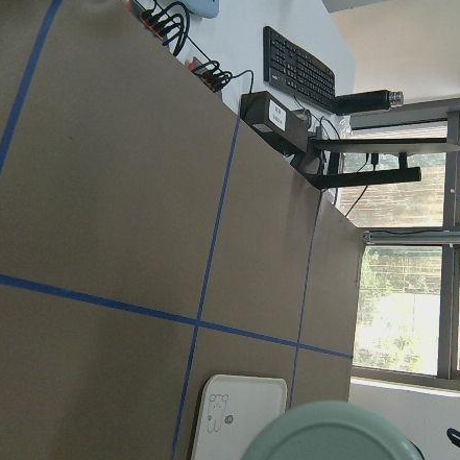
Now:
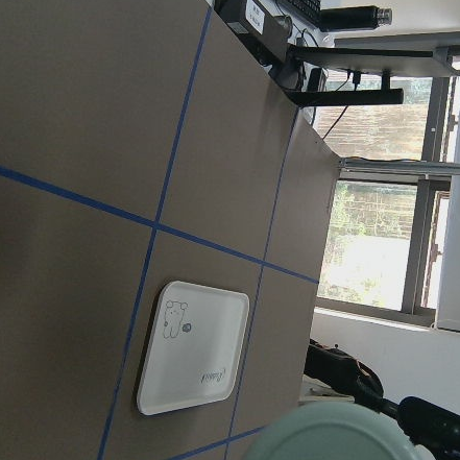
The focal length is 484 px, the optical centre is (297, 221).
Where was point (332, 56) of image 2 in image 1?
[351, 146]
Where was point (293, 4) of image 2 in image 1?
[310, 97]
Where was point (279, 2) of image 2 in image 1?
[297, 97]
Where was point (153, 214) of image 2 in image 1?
[195, 312]
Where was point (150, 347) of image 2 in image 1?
[196, 443]
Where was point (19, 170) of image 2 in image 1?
[79, 290]
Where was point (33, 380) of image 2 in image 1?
out of view
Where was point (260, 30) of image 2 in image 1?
[282, 127]
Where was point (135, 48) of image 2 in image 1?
[175, 165]
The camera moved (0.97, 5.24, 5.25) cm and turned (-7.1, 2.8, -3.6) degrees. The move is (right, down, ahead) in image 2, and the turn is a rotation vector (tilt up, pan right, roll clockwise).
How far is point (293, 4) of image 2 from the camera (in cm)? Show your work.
In image 1: (310, 97)
Lens distortion: small
Without the rotation = (310, 97) rotated by (7.1, -2.8, 3.6) degrees = (296, 31)
Shift in y = 31 − 4 = 27 px
Pixels from centre = 31 − 221 = -190 px
Depth = (focal length × move down − pixels from centre × move ahead) / shift = (484 × 5.24 − (-190) × 5.25) / 27 = (2536.16 − (-997.5)) / 27 = 3533.66 / 27 = 130.9 cm
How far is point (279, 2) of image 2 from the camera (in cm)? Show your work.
In image 1: (297, 97)
Lens distortion: small
Without the rotation = (297, 97) rotated by (7.1, -2.8, 3.6) degrees = (283, 30)
Shift in y = 30 − 2 = 28 px
Pixels from centre = 30 − 221 = -191 px
Depth = (focal length × move down − pixels from centre × move ahead) / shift = (484 × 5.24 − (-191) × 5.25) / 28 = (2536.16 − (-1002.75)) / 28 = 3538.91 / 28 = 126.4 cm
